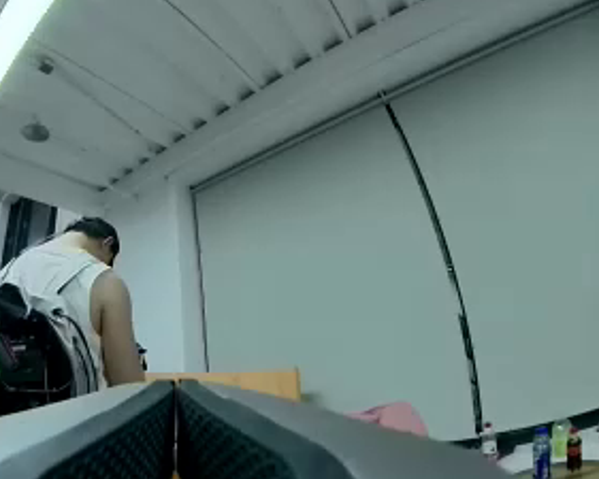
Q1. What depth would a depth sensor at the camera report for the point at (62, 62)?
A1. Maybe 1.47m.

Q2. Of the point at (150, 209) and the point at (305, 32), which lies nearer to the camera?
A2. Looks like the point at (305, 32).

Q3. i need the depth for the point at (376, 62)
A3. It's about 1.94m away.

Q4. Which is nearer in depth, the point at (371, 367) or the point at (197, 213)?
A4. Going with the point at (371, 367).

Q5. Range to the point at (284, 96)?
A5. Close to 2.17m.

